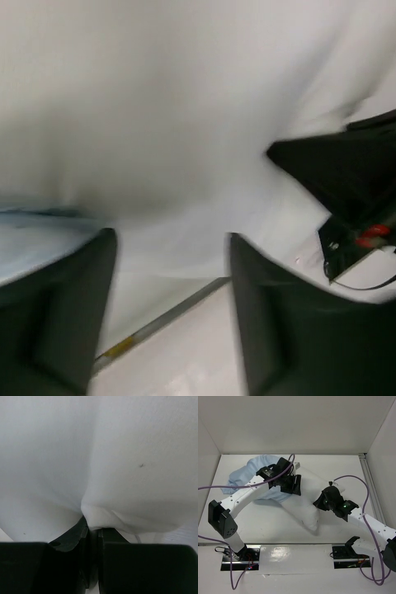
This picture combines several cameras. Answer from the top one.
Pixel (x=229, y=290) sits 43 centimetres from the camera.
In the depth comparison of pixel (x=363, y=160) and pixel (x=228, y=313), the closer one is pixel (x=363, y=160).
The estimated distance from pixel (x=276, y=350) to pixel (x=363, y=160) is 16 centimetres.
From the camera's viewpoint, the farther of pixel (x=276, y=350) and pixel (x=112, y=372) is pixel (x=112, y=372).
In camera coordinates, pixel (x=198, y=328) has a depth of 43 centimetres.
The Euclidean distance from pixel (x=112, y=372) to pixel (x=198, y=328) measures 12 centimetres.
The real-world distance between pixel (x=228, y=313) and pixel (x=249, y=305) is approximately 37 centimetres.
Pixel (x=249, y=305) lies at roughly 10 centimetres from the camera.
